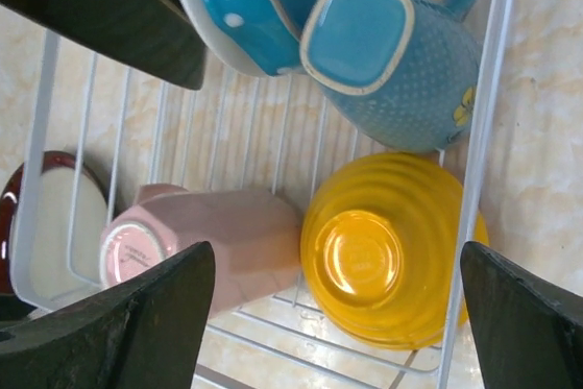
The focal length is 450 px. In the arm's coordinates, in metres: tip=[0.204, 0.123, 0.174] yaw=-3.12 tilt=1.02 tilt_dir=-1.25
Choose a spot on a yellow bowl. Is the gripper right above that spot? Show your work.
Yellow bowl: at (378, 239)
Spot straight below the gripper: (421, 240)
Offset right in the picture: about -0.021 m
Offset up in the picture: about 0.000 m
Picture right, in the arm's axes = (cos(yaw), sin(yaw)) = (cos(-3.12), sin(-3.12)) = (-1.000, -0.022)
Picture up, in the arm's axes = (-sin(yaw), cos(yaw)) = (0.022, -1.000)
Move = offset right * picture right + offset up * picture up = -0.021 * (-1.000, -0.022) + 0.000 * (0.022, -1.000) = (0.021, 0.000) m
Goal = tip + move = (0.204, 0.123) + (0.021, 0.000) = (0.225, 0.123) m
Distance to move = sqrt(0.021^2 + 0.000^2) = 0.021 m
Lined up (within 0.02 m)? 0.021 >= 0.02, so no
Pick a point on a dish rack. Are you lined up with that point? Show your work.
Dish rack: at (172, 138)
Spot straight below the gripper: (421, 240)
Offset right in the picture: about -0.250 m
Offset up in the picture: about 0.085 m
Picture right, in the arm's axes = (cos(yaw), sin(yaw)) = (cos(-3.12), sin(-3.12)) = (-1.000, -0.022)
Picture up, in the arm's axes = (-sin(yaw), cos(yaw)) = (0.022, -1.000)
Move = offset right * picture right + offset up * picture up = -0.250 * (-1.000, -0.022) + 0.085 * (0.022, -1.000) = (0.252, -0.080) m
Goal = tip + move = (0.204, 0.123) + (0.252, -0.080) = (0.456, 0.043) m
Distance to move = sqrt(0.252^2 + (-0.080)^2) = 0.264 m
Lined up (within 0.02 m)? 0.264 >= 0.02, so no
